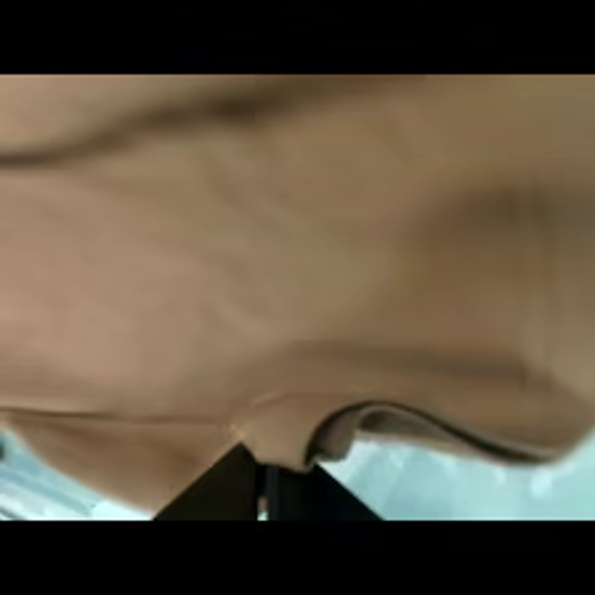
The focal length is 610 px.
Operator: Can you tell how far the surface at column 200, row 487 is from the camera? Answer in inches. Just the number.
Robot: 5.9
